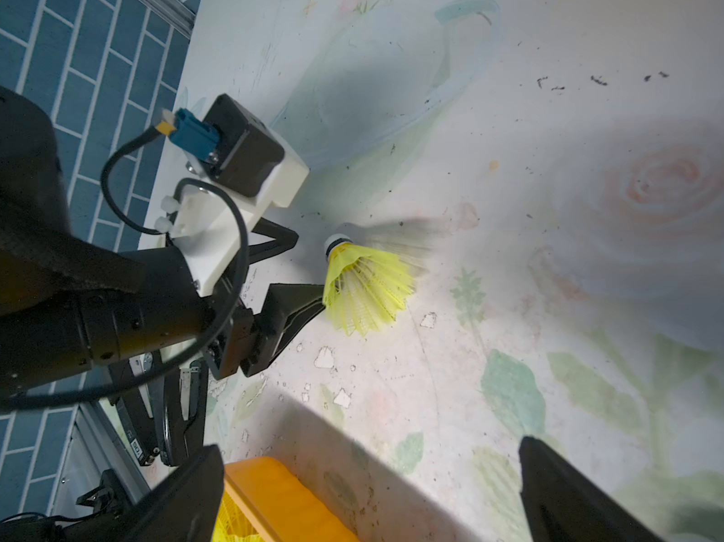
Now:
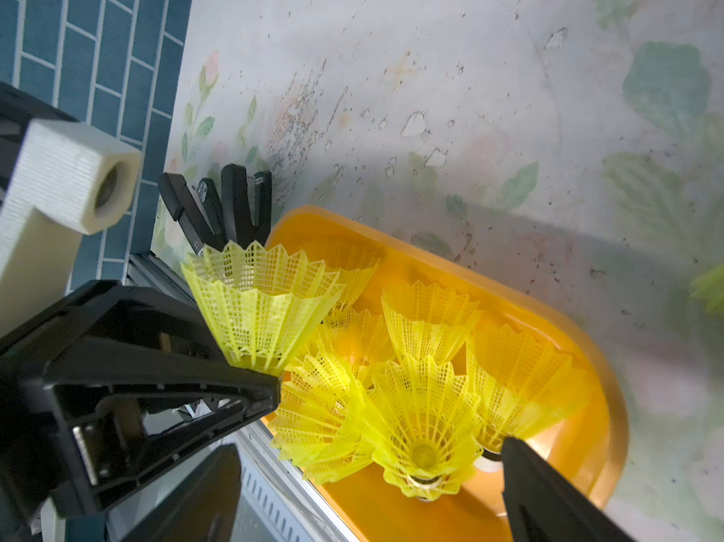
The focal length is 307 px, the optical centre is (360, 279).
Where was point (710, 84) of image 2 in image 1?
[544, 406]
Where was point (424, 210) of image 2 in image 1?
[334, 449]
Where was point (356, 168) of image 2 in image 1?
[278, 383]
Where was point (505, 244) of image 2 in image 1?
[401, 511]
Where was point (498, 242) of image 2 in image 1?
[396, 507]
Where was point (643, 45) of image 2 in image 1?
[492, 351]
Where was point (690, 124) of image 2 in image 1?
[534, 440]
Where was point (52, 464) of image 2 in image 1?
out of view
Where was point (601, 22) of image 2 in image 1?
[460, 318]
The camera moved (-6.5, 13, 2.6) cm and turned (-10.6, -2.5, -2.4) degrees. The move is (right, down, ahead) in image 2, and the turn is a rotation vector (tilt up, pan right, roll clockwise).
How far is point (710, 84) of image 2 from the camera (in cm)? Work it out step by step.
Same point in image 1: (544, 406)
Lens distortion: small, but non-square pixels can throw off triangulation
Depth by eye ≈ 15.3 cm
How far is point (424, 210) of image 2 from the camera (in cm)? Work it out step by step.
Same point in image 1: (334, 449)
Lens distortion: small, but non-square pixels can throw off triangulation
Depth by eye ≈ 24.1 cm
